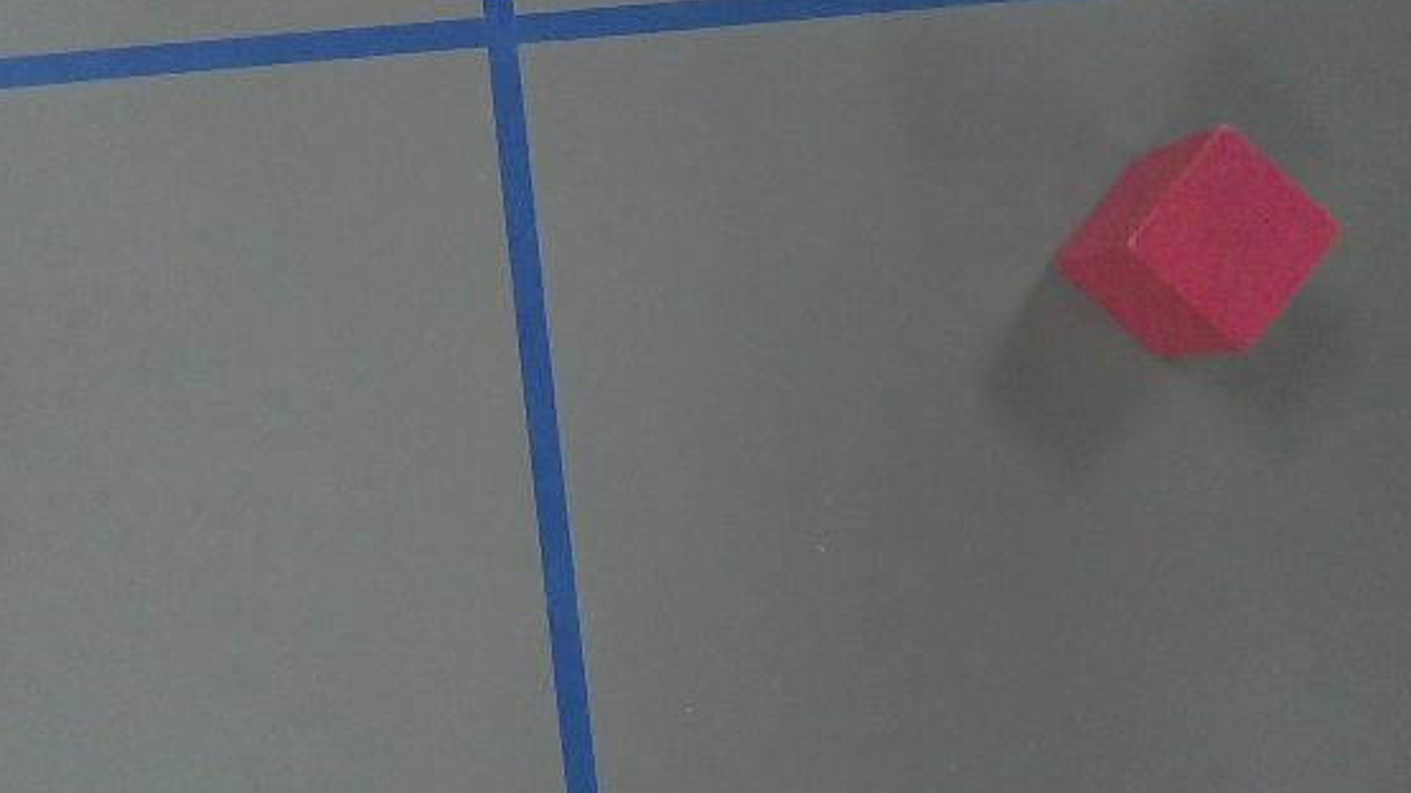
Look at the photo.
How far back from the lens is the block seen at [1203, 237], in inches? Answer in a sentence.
From where the picture was taken, the block seen at [1203, 237] is about 14.2 inches away.
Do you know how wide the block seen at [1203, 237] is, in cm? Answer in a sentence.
A grasp on the block seen at [1203, 237] requires a jaw opening of about 6.5 centimetres.
